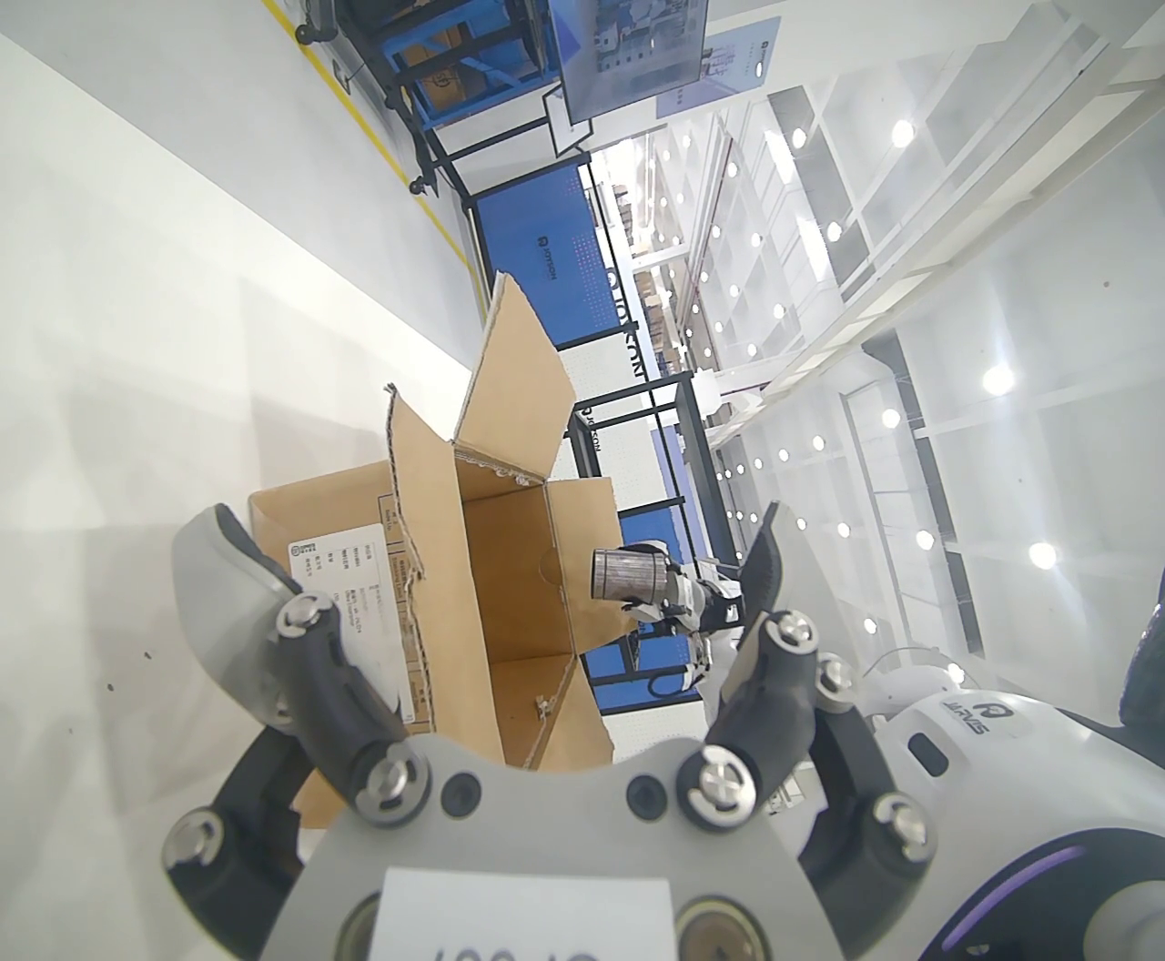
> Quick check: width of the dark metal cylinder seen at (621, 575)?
About 5.2 cm across.
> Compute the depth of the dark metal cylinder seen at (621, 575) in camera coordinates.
Estimated at 43.9 cm.
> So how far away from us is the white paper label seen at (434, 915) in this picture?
4.7 cm or so.
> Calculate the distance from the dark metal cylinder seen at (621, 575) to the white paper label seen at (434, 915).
Close to 40.2 cm.
